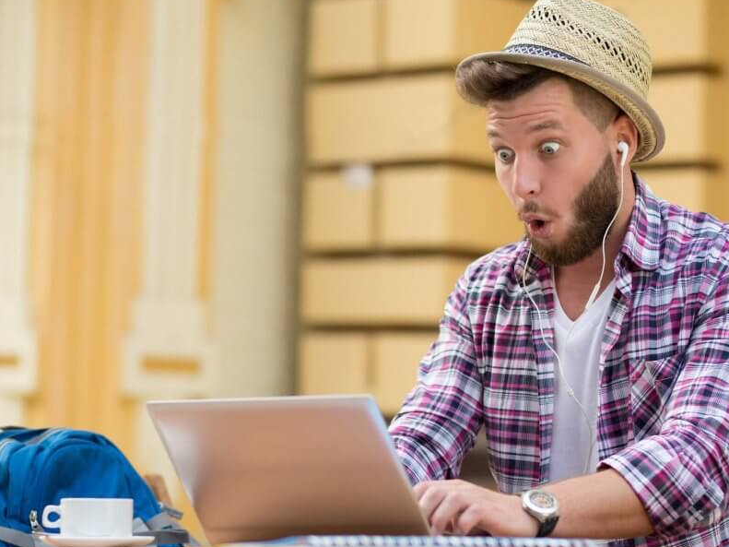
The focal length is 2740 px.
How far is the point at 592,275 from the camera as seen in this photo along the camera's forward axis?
5.24 metres

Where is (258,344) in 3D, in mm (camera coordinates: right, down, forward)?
(-500, 335, 12937)

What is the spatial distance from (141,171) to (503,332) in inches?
272

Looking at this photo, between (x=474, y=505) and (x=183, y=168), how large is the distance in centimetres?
842

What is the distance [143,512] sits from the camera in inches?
224

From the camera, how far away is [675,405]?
4486 millimetres

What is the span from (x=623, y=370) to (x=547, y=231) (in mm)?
298

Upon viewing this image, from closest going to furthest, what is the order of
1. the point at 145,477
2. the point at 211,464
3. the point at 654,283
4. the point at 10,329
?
the point at 211,464
the point at 654,283
the point at 145,477
the point at 10,329

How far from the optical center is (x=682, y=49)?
11.7 meters

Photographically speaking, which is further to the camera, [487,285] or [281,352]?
[281,352]

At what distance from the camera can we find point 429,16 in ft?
40.3

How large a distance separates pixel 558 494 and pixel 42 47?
795 cm

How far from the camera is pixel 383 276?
1249 cm

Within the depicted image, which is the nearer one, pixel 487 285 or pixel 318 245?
pixel 487 285

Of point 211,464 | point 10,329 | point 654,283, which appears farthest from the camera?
point 10,329

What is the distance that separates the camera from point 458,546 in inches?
132

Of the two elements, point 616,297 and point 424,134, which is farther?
point 424,134

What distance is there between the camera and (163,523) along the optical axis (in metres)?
5.48

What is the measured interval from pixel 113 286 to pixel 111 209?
334 millimetres

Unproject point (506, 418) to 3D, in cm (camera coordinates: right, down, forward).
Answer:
(27, 27, 519)

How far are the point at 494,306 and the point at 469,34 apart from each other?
23.1 feet

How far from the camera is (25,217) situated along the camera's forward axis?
461 inches

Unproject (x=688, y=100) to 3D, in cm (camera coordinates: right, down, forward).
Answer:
(138, -74, 1163)
